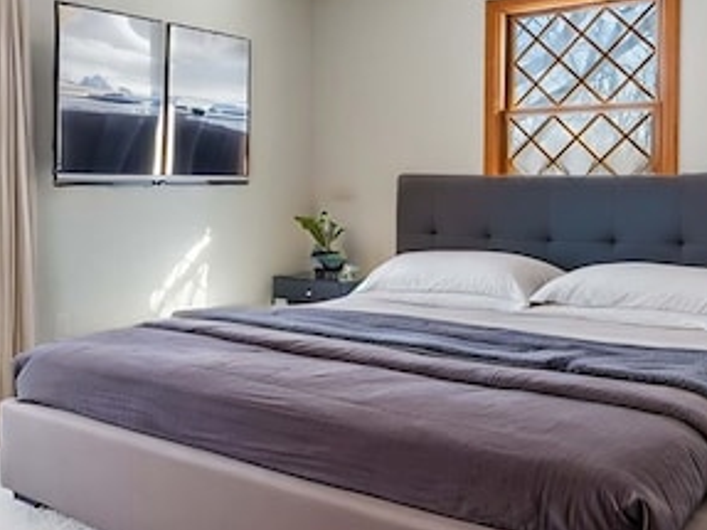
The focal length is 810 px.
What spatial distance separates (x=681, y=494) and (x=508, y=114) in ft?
11.2

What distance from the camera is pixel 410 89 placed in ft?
17.6

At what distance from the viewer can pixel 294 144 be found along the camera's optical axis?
5748 mm

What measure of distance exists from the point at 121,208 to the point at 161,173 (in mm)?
303

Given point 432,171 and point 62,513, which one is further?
point 432,171

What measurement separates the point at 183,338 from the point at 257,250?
2.56 metres

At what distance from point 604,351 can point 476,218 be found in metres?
2.04

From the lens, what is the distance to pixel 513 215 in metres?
4.86

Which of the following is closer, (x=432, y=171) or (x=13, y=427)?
(x=13, y=427)

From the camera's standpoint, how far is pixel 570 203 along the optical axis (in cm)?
470

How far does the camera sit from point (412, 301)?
4247mm

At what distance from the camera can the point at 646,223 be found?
450cm

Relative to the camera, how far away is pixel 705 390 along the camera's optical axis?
2.52 meters

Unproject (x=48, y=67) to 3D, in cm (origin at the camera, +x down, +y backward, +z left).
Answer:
(-102, -397, 158)

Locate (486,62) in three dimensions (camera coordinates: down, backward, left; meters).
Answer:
(-1.23, -5.05, -0.78)

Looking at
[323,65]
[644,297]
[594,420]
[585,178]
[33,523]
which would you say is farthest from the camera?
[323,65]

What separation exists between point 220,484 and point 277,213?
3.47m

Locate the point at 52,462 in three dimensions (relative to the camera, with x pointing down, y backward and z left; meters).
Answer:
(0.68, -2.70, 1.02)

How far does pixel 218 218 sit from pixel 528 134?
1.95 m

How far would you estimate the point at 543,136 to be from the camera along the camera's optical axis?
5.05 meters

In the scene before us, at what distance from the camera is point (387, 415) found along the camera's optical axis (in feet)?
7.24

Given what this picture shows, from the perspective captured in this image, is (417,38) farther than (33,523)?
Yes

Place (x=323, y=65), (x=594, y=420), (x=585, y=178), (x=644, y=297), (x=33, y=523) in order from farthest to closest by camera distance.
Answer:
(x=323, y=65) → (x=585, y=178) → (x=644, y=297) → (x=33, y=523) → (x=594, y=420)
